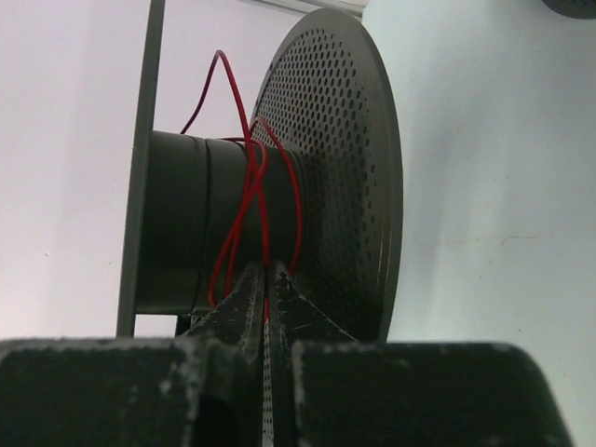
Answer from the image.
- How far is the spot at (505, 255) from me, looking through this camera? Tell me briefly.
- Maybe 31.0 centimetres.
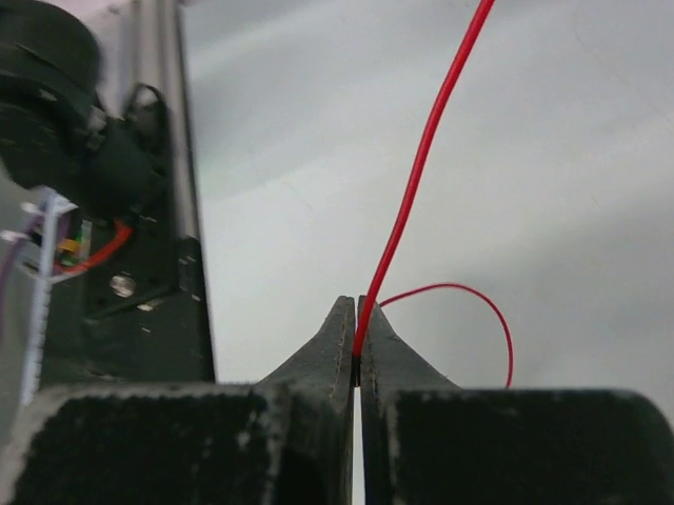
- How far is the spot at (643, 365) from me, looking through this camera? Tell me briefly.
- Maybe 20.8 centimetres.
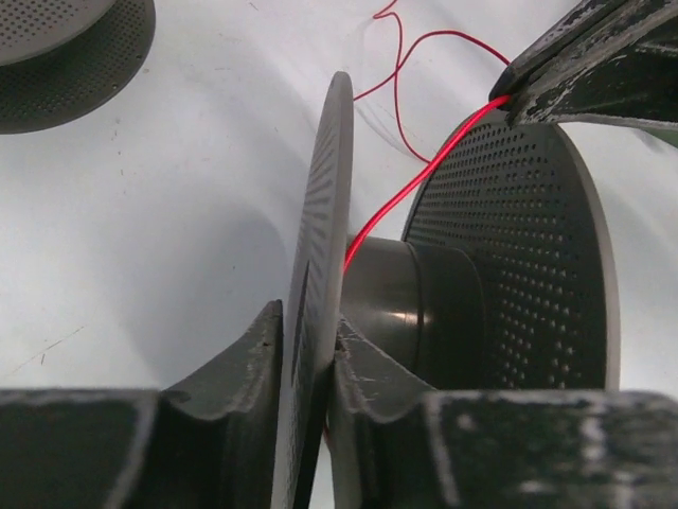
- How far is the spot at (123, 483) from me, looking through this camera? Tell me briefly.
- Maybe 2.9 centimetres.
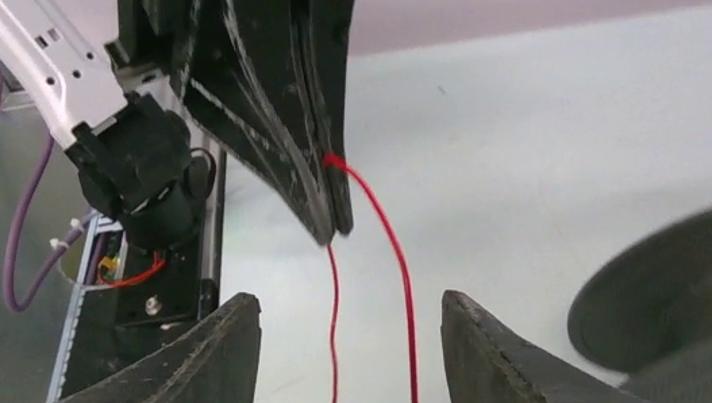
- How far is the spot at (454, 344) from me, looking through this camera? Tell me briefly.
- Maybe 12.7 centimetres.
